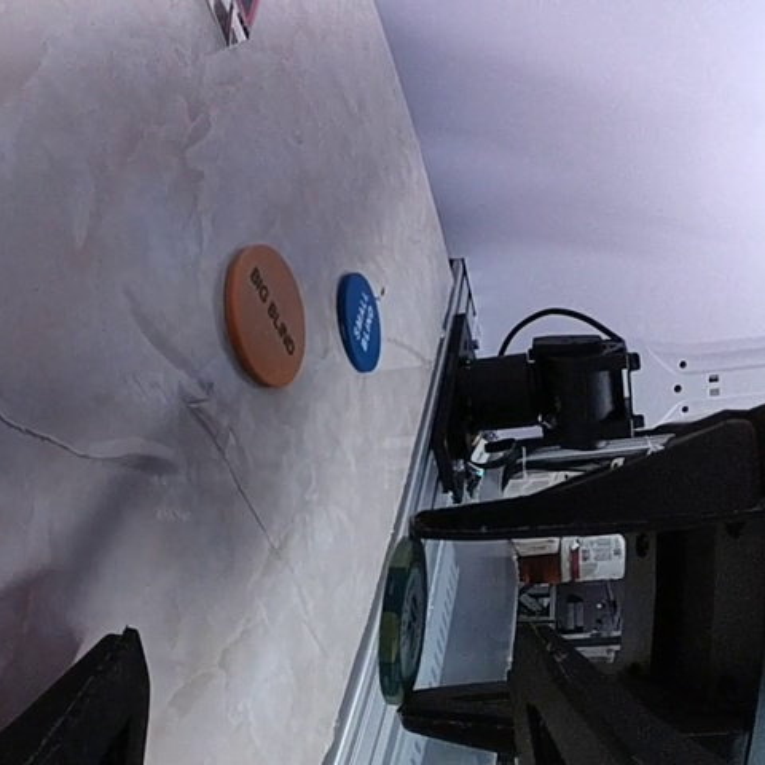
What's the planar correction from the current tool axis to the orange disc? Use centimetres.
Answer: 1.9 left and 3.1 up
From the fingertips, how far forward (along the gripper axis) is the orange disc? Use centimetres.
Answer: 11.4
